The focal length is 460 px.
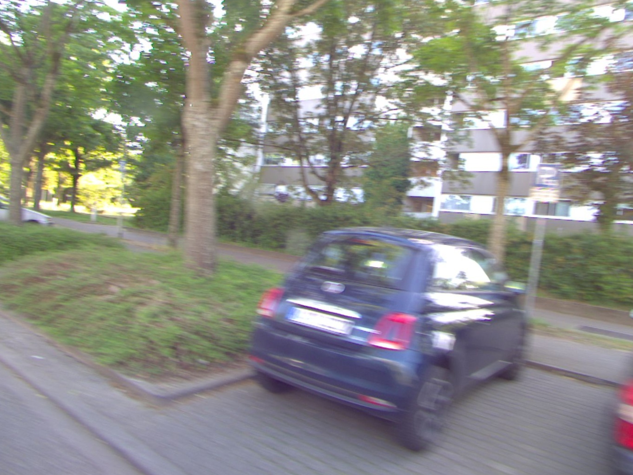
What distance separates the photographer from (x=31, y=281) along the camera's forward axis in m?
6.27

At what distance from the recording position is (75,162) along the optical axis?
3280cm

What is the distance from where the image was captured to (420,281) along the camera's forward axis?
129 inches

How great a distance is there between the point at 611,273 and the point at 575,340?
4404mm

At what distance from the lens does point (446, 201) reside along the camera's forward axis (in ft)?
112

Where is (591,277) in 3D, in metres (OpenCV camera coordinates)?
(6.46, 0.90, 10.29)

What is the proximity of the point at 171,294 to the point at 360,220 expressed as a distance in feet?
34.8

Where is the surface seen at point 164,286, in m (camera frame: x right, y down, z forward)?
(-1.86, 0.58, 5.82)

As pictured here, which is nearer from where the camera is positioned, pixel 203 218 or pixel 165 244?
pixel 203 218

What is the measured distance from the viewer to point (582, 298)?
10.6m

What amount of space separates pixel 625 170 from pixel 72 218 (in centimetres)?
2937

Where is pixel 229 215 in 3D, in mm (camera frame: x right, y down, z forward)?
(-3607, -875, 19584)

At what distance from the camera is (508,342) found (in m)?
4.35

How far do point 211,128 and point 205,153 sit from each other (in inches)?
13.8

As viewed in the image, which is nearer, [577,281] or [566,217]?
[577,281]

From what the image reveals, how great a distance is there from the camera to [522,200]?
3028cm

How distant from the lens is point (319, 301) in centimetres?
339

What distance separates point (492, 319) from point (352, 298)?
1474mm

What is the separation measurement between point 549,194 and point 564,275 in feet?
13.4

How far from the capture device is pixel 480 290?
4007mm

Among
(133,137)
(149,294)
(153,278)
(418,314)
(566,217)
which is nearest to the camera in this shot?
(418,314)

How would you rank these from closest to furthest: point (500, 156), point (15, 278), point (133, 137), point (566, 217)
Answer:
1. point (15, 278)
2. point (500, 156)
3. point (566, 217)
4. point (133, 137)

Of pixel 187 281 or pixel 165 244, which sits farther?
pixel 165 244
